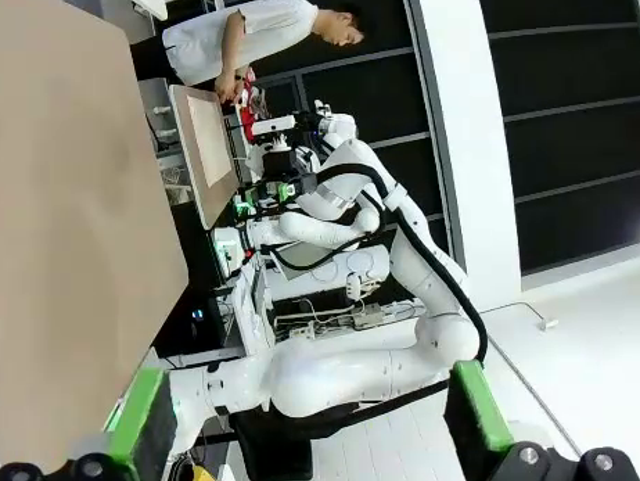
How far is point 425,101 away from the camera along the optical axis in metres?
4.664

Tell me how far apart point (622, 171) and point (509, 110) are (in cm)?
164.2

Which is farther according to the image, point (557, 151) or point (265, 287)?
point (557, 151)

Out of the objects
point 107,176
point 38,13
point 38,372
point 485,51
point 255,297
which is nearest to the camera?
point 38,372

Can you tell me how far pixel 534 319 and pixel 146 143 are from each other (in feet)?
14.517

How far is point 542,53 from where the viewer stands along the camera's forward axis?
4406mm

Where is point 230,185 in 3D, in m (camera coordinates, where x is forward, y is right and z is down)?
(2.729, -0.493, -0.306)

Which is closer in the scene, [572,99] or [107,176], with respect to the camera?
[107,176]

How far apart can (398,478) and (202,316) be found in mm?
1666

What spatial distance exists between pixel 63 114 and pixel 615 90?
5509 millimetres

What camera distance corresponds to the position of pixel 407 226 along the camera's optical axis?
97.5 centimetres

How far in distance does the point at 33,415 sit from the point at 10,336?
0.274 ft

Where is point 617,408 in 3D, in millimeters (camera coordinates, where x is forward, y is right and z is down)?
(3173, 2243, 1262)

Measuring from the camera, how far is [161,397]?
12.8cm

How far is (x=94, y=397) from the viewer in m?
0.569

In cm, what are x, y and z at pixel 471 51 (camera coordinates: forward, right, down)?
(431.1, 142.0, -175.4)

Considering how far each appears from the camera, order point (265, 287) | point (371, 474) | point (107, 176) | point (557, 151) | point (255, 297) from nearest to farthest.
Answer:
point (107, 176)
point (255, 297)
point (265, 287)
point (371, 474)
point (557, 151)

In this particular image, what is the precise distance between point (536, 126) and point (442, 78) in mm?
1136

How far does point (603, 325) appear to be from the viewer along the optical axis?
4.154 meters

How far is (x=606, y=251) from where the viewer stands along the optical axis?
5156 millimetres

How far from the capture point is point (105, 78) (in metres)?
0.839

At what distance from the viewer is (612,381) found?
343.6 cm

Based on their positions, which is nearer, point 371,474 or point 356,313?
point 371,474
